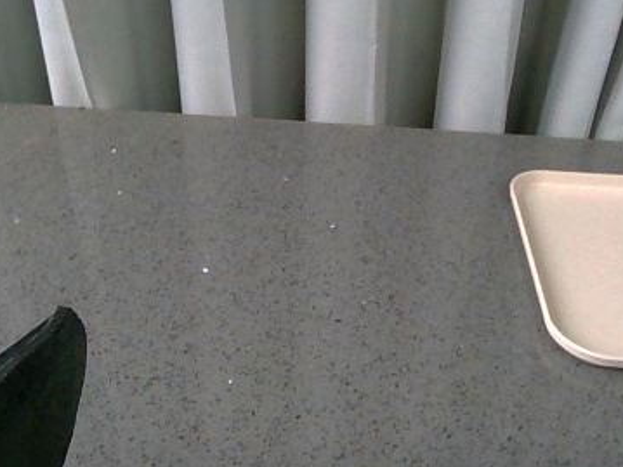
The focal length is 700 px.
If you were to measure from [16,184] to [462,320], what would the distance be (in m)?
0.39

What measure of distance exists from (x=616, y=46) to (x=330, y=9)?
27.0 centimetres

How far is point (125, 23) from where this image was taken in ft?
2.21

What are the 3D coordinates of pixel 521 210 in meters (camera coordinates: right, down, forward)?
(0.171, -0.019, 0.569)

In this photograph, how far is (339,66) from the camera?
2.174 feet

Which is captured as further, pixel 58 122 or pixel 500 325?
pixel 58 122

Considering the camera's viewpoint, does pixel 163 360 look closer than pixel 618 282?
Yes

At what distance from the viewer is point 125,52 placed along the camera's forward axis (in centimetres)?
69.2

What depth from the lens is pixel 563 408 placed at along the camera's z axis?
39.7 cm

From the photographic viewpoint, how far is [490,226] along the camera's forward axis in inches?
21.58

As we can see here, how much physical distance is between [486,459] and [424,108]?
429 mm

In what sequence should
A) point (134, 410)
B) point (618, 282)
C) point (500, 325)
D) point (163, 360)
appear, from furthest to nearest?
point (618, 282)
point (500, 325)
point (163, 360)
point (134, 410)

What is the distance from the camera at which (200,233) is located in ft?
1.74

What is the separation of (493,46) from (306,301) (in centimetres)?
32.3

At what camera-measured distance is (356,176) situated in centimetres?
61.0

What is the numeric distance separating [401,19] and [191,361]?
15.53 inches

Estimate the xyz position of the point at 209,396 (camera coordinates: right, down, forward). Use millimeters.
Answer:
(-58, 92, 397)

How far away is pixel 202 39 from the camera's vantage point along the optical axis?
65.2 centimetres

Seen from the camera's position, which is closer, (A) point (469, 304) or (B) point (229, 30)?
(A) point (469, 304)

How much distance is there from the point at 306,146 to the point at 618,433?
37.4cm

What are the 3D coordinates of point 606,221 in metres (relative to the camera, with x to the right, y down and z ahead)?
(0.236, -0.010, 0.557)

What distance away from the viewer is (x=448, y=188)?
596mm

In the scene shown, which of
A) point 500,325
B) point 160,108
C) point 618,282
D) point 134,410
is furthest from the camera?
point 160,108
